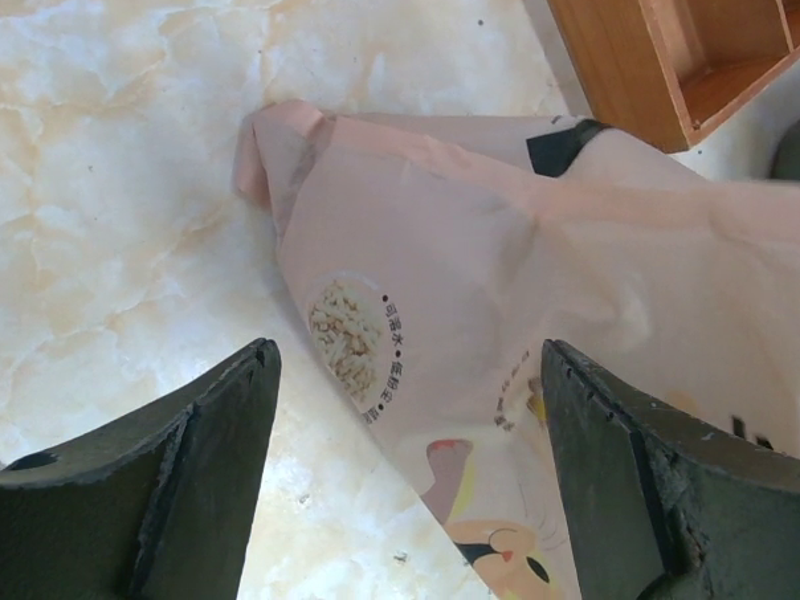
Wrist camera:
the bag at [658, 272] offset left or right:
right: 6 cm
